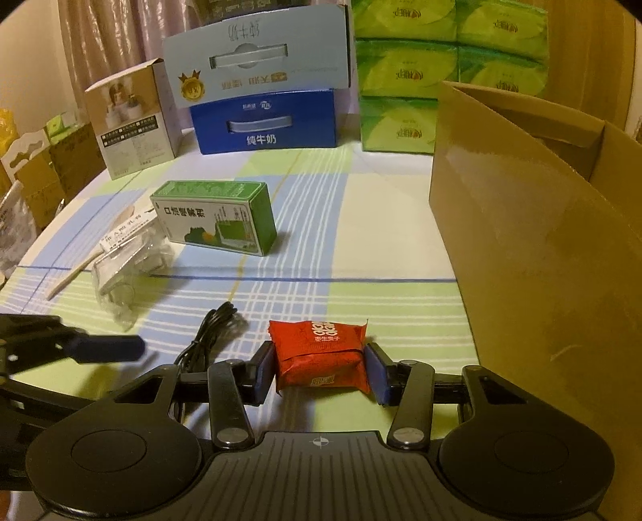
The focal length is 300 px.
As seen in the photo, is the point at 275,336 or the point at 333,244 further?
the point at 333,244

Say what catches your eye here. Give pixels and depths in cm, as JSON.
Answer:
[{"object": "open brown cardboard box", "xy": [534, 248], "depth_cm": 10.2}, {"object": "tabletop", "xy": [361, 240], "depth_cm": 26.0}, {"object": "red snack packet", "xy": [319, 353], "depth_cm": 13.6}, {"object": "blue milk carton", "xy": [265, 124], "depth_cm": 39.6}]

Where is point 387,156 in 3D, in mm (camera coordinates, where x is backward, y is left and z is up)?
(-379, -91, 164)

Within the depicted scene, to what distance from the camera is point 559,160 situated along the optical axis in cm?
7.5

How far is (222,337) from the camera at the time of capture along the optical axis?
0.20 metres

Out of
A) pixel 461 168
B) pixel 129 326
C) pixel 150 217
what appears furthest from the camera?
pixel 150 217

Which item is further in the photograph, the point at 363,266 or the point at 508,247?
the point at 363,266

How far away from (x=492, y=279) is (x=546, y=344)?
0.208ft

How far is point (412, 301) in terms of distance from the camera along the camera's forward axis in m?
0.21

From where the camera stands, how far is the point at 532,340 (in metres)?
0.10

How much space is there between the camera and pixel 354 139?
0.43 metres

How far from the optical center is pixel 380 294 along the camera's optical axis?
0.22 meters

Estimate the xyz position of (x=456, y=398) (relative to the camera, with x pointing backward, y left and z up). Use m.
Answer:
(-0.084, -0.044, -0.039)

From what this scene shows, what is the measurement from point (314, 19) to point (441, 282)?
1.157ft

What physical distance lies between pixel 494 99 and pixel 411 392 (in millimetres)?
260

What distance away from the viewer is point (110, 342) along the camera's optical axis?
0.510 ft

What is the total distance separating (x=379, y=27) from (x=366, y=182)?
0.680 feet

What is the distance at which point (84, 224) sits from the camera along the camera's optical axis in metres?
0.34
